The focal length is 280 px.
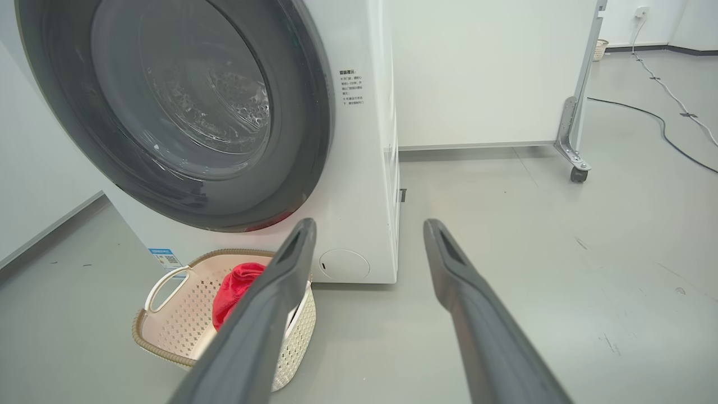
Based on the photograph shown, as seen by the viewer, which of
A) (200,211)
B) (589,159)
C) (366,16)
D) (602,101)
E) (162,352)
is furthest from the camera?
(602,101)

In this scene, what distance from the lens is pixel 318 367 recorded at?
1.647 feet

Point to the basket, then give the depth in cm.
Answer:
(184, 303), 53.0 cm

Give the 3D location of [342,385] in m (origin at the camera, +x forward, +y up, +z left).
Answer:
(0.472, -0.283, 0.027)

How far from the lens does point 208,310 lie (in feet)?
1.884

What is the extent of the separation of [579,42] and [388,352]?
3.058 ft

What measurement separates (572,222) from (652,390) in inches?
16.67

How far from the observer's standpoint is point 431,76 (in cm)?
85.0

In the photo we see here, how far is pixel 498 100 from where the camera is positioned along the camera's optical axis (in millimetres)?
867

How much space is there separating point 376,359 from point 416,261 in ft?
0.847

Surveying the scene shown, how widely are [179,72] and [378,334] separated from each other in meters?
0.555

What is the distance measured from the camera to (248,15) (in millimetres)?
299

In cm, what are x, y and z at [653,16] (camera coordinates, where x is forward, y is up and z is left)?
(197.7, 158.4, -229.8)

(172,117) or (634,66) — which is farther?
(634,66)

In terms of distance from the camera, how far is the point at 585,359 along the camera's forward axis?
1.486ft

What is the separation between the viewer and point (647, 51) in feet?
6.519

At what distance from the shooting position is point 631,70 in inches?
67.21

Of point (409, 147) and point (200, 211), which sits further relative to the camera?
point (409, 147)
